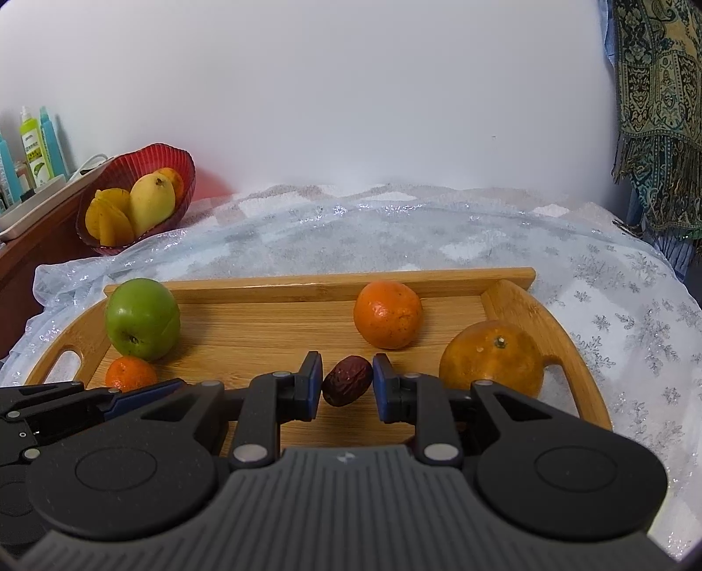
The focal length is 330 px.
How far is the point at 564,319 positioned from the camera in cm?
20.5

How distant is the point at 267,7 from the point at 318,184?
0.32 metres

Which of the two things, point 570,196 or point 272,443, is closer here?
point 272,443

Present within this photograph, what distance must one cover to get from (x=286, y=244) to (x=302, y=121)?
10.07 inches

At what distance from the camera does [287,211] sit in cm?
40.5

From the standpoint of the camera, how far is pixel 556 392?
5.87 inches

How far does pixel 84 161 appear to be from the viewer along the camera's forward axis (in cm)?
53.6

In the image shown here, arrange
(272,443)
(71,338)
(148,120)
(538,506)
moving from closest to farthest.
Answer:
(538,506)
(272,443)
(71,338)
(148,120)

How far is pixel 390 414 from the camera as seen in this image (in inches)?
3.71

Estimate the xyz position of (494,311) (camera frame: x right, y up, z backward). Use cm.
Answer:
(9.7, -2.0, -20.2)

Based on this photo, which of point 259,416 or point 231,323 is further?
point 231,323

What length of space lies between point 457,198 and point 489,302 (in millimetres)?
242

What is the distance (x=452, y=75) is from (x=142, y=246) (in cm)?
48.3

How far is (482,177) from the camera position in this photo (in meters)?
0.49

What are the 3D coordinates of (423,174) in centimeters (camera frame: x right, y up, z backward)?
(12.2, 17.3, -50.4)

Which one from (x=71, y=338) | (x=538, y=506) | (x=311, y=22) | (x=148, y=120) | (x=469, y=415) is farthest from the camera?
(x=148, y=120)

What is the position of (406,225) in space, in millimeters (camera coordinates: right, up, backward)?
(63, 59, -344)

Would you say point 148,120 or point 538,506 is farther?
point 148,120

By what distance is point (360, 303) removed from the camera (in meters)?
0.19

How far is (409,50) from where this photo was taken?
384mm

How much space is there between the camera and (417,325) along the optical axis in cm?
18.4

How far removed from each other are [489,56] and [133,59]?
2.012 ft

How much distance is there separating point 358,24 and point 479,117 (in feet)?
0.76
